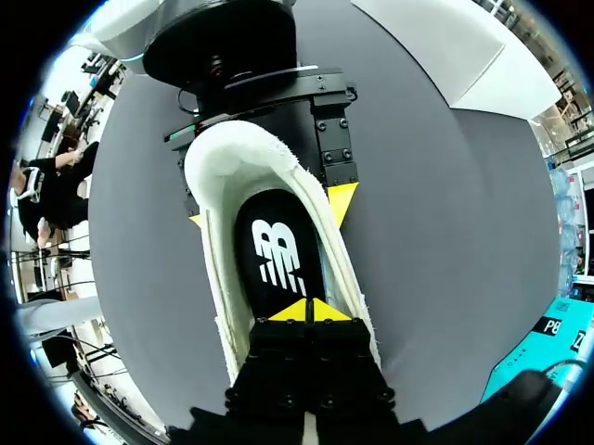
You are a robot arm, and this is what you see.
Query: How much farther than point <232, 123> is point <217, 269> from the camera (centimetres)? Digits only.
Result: 3.4
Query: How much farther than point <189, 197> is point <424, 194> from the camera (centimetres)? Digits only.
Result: 5.1
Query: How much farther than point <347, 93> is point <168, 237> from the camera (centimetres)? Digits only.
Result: 8.7
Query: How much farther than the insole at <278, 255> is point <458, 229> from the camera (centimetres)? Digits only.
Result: 3.2
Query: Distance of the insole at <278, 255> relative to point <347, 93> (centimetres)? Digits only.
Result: 11.7
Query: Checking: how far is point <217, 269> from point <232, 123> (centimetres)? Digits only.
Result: 7.3
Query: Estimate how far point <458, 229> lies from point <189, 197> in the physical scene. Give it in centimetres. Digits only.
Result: 24.7
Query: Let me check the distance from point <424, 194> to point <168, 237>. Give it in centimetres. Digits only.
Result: 28.4
